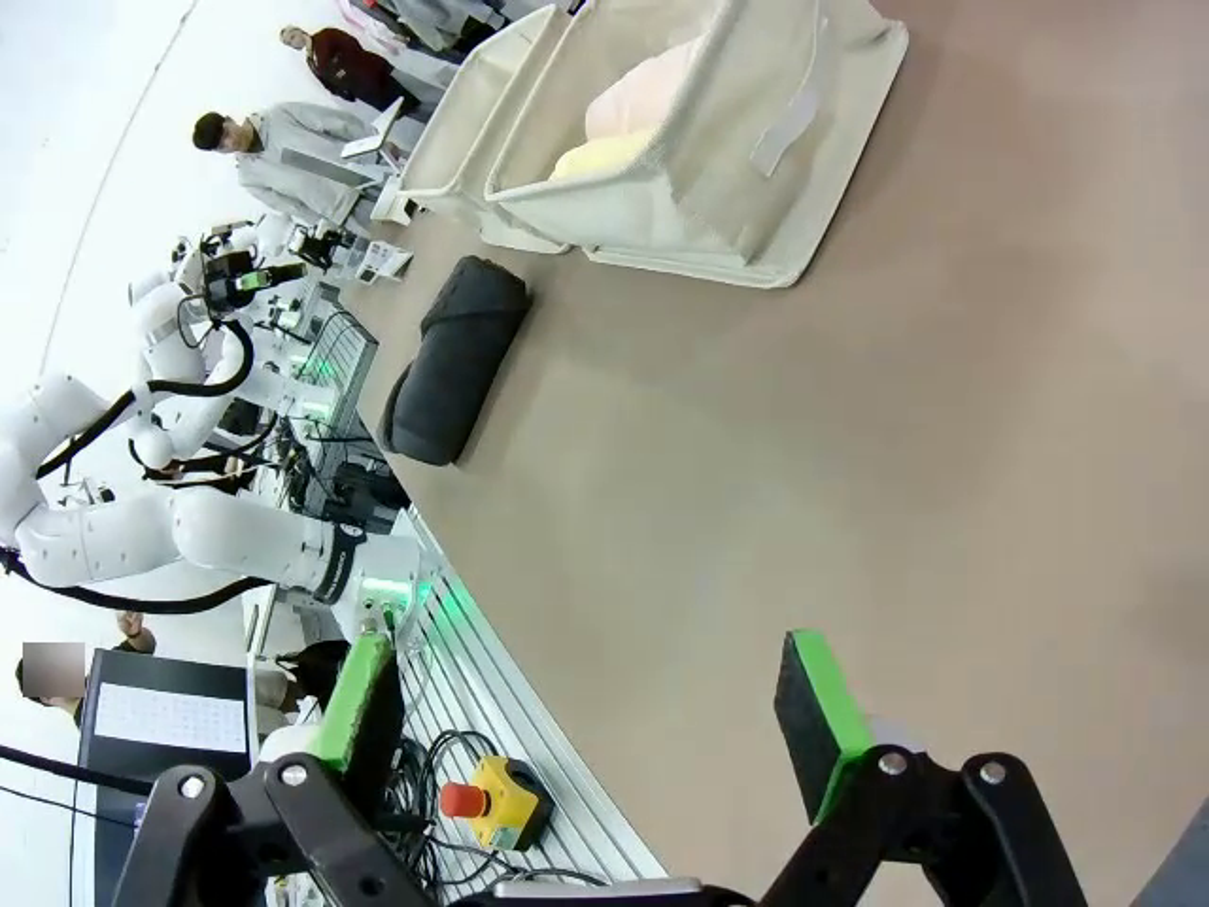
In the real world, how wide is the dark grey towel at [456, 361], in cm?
8.2
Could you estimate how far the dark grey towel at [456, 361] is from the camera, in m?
0.648
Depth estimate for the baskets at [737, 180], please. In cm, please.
34.8
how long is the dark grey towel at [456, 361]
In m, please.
0.211
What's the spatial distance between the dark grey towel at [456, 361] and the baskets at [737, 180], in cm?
37.4
